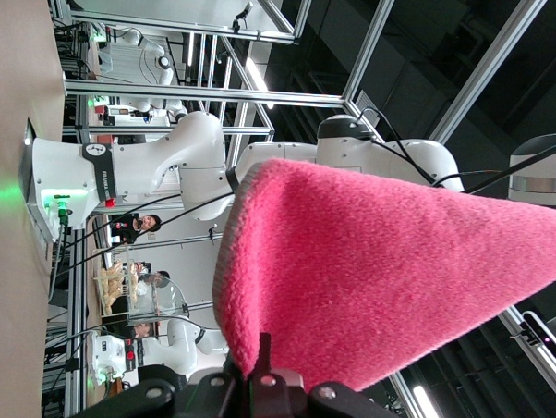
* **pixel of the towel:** (373, 278)
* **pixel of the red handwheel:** not in view
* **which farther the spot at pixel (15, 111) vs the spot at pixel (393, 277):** the spot at pixel (15, 111)
